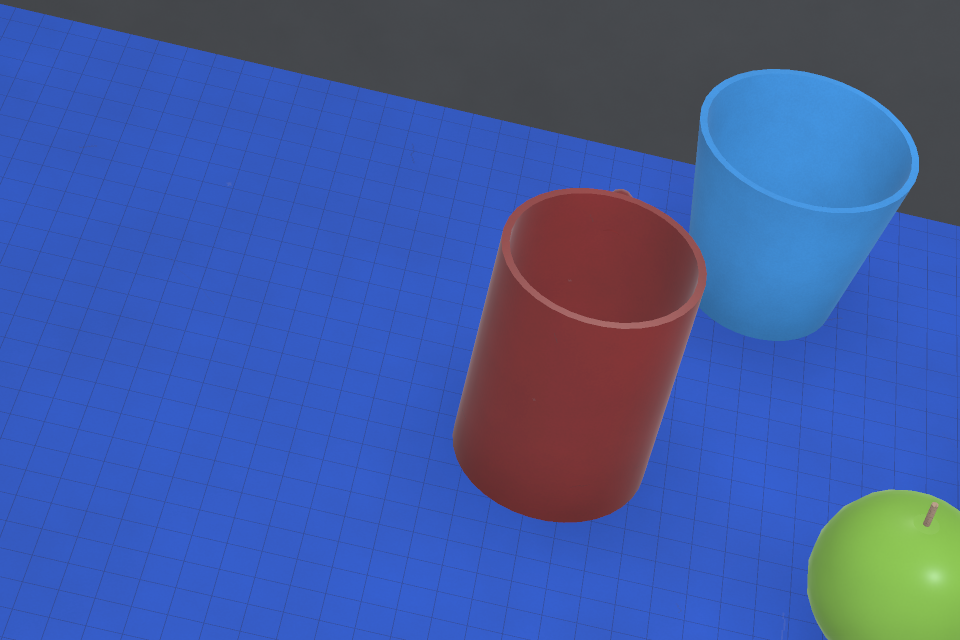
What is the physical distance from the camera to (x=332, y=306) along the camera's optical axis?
1020mm

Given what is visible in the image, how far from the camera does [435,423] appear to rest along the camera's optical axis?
3.224 feet

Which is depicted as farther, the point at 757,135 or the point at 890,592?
the point at 757,135

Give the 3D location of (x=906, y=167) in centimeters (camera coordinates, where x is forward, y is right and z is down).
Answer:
(102.8, 17.1, -6.1)

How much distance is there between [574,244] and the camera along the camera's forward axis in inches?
37.72

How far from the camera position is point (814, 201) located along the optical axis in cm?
107.9

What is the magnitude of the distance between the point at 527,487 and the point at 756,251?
145 mm

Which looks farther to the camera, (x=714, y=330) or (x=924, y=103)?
(x=924, y=103)

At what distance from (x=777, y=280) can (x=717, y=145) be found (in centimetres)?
6.7

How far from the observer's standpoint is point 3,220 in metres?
1.02

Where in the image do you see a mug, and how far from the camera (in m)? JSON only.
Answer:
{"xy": [570, 374], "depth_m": 0.906}

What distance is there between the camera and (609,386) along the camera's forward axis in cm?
90.9

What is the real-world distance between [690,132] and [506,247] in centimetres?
46.3

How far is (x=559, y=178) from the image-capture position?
43.56 inches

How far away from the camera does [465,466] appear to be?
3.163 feet

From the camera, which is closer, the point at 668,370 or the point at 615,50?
the point at 668,370

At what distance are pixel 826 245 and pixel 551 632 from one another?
0.20 meters

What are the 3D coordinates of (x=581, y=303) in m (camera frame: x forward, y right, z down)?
(0.978, 0.039, -0.006)
